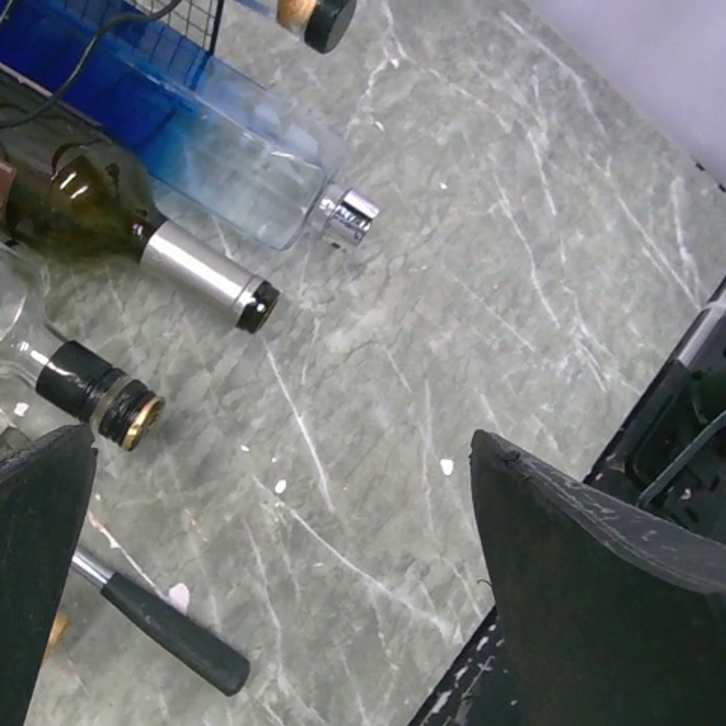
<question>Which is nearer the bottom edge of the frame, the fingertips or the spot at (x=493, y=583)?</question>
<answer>The spot at (x=493, y=583).</answer>
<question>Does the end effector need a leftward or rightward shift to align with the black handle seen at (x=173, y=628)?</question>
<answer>Left.</answer>
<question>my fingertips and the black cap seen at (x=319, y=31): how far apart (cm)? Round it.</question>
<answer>21 centimeters.</answer>
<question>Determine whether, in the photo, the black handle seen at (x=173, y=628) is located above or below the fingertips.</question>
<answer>Below.</answer>
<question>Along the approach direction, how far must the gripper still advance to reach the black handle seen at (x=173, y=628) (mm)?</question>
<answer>17 millimeters.</answer>
